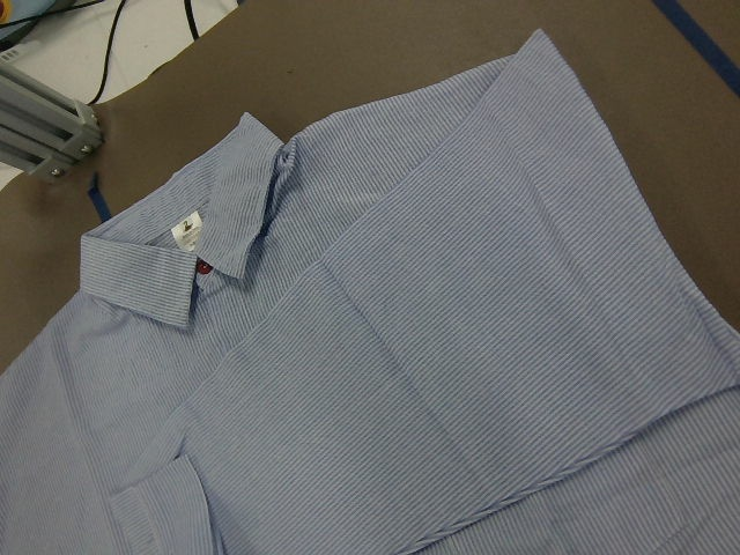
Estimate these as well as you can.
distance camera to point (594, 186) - 29.8cm
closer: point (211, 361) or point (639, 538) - point (639, 538)
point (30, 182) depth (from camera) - 45.3cm
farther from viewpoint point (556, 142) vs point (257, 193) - point (257, 193)
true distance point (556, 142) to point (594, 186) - 3.5cm
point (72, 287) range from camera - 42.2cm
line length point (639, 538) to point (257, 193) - 30.3cm
